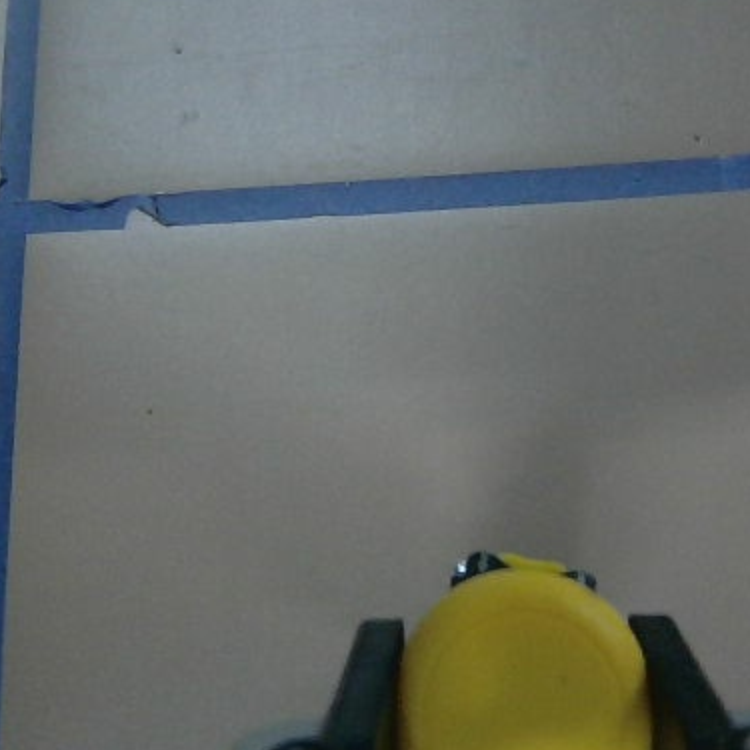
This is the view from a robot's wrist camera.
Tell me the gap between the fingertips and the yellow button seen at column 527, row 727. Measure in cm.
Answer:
2.0cm
